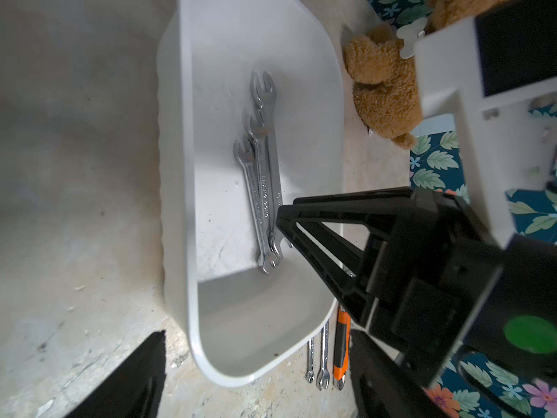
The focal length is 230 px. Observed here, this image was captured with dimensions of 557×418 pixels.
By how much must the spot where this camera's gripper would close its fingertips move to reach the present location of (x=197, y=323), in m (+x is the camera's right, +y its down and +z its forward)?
(-0.036, 0.003, 0.020)

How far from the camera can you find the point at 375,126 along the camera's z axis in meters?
0.405

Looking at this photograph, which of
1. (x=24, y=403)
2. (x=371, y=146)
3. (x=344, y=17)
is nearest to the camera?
(x=24, y=403)

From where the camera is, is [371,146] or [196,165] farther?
[371,146]

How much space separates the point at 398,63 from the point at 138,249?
1.285 feet

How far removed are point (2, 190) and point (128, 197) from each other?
56 millimetres

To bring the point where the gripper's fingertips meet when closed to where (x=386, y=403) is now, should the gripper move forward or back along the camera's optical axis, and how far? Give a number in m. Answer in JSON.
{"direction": "back", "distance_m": 0.024}

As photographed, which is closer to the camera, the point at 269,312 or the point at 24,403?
the point at 24,403

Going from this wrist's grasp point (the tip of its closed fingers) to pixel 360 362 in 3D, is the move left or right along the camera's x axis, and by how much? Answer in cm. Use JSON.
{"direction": "right", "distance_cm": 3.5}

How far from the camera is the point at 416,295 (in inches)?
3.59

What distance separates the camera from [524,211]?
0.561 m

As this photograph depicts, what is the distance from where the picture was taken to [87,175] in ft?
0.435

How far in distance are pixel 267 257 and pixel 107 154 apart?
15.4 cm

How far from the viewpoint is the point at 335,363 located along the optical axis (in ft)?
1.159

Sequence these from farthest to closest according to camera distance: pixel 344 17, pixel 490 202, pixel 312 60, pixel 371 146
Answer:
1. pixel 371 146
2. pixel 344 17
3. pixel 312 60
4. pixel 490 202

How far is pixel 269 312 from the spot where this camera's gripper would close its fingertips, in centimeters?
11.8

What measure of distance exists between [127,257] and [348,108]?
1.176 ft

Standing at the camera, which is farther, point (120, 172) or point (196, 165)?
point (196, 165)

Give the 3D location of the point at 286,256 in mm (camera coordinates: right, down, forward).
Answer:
(8, 48, 247)

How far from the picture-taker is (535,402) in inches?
22.07

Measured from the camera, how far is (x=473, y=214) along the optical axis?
10.2 centimetres

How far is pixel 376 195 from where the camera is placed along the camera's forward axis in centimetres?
12.6

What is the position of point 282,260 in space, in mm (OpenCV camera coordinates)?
(4, 50, 246)

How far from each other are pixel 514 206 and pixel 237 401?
0.701 m

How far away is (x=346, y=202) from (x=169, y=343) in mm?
161

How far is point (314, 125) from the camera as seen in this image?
0.224m

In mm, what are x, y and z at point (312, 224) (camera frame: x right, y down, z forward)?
(21, 10, 151)
